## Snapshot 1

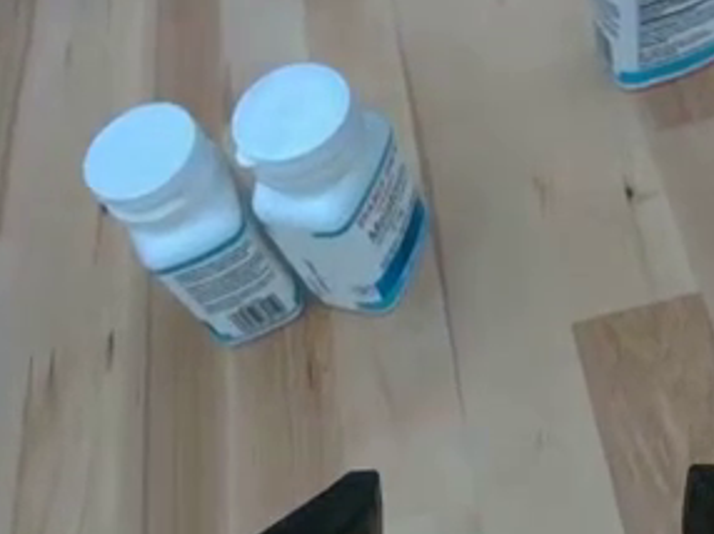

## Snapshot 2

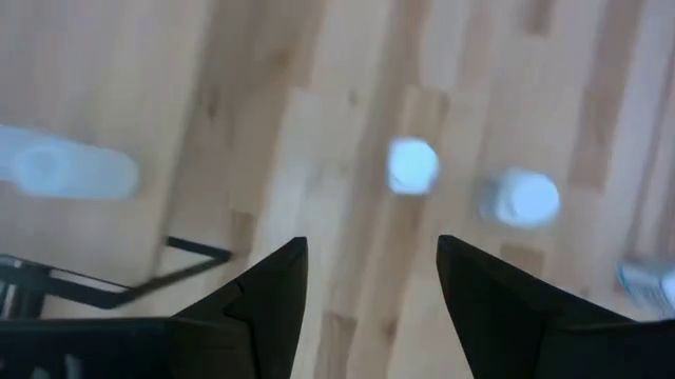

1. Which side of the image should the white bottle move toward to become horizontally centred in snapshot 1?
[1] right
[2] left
1
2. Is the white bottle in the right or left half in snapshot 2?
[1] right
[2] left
1
